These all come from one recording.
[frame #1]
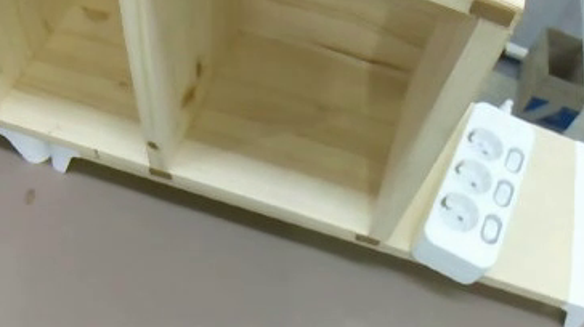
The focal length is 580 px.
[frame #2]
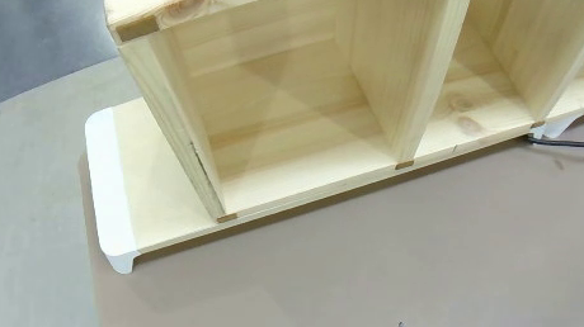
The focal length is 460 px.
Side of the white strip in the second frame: left.
